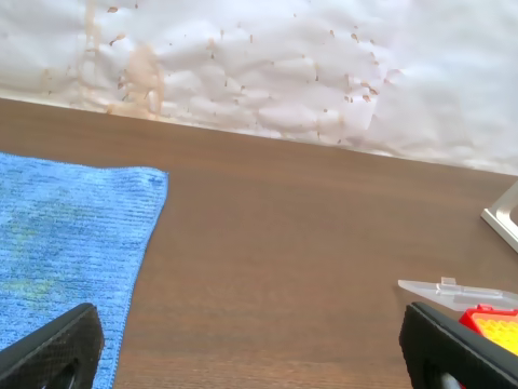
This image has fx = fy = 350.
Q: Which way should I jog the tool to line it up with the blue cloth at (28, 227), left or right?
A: The blue cloth lies to the gripper's left.
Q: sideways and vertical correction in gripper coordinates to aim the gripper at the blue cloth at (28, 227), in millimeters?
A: To line the gripper up with the blue cloth at (28, 227) in its own frame, it should move 215 millimetres left and 99 millimetres down.
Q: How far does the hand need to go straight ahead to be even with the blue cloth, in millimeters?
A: Ignoring sideways offset, the blue cloth is ahead of the fingertips along the gripper's axis by 196 millimetres.
